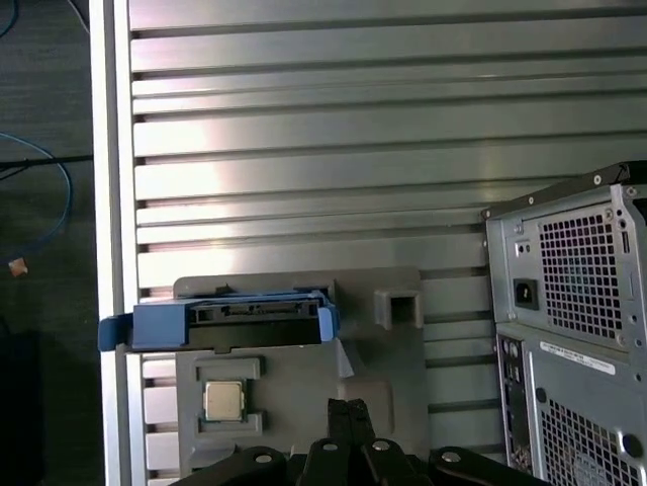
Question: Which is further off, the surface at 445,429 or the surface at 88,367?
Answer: the surface at 88,367

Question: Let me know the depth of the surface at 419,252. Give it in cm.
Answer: about 36.0 centimetres

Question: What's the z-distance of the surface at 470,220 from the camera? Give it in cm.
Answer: about 36.3 centimetres

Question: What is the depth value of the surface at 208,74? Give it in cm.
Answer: about 36.5 centimetres

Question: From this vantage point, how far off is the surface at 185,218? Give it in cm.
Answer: about 35.8 centimetres

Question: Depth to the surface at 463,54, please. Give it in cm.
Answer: about 37.0 centimetres

